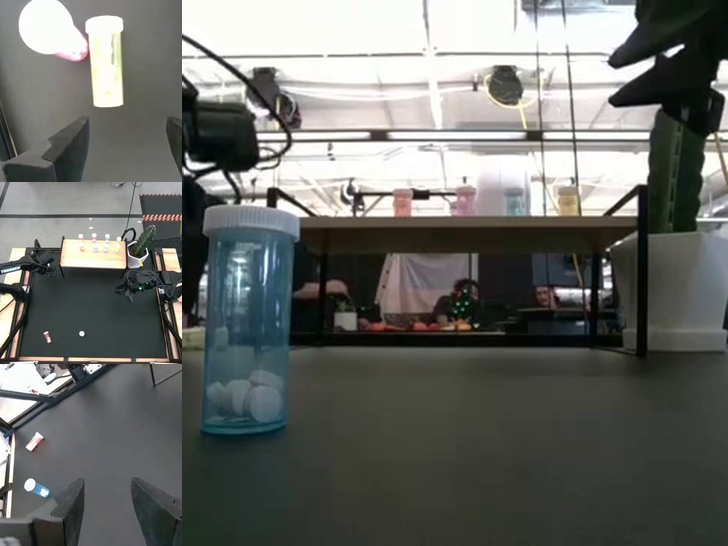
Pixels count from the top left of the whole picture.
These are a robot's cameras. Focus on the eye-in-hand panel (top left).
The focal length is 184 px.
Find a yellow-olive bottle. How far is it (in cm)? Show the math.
Pixel: (106, 61)
Endpoints: (104, 16), (104, 107)
Size in the image = 107 - 16 = 91 px
True size ≈ 6.5 cm
Distance from the camera = focal length * true size / size in the image = 184 * 6.5 / 91 = 13.1 cm
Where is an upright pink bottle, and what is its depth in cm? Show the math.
Pixel: (49, 35)
Endpoints: (29, 47), (72, 20)
Size in the image = sqrt((72 - 29)^2 + (47 - 20)^2) = 51 px
True size ≈ 2.5 cm
Distance from the camera = focal length * true size / size in the image = 184 * 2.5 / 51 = 9.0 cm
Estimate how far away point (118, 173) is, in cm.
15.3
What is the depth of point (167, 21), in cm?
14.3
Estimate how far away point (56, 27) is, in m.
0.088
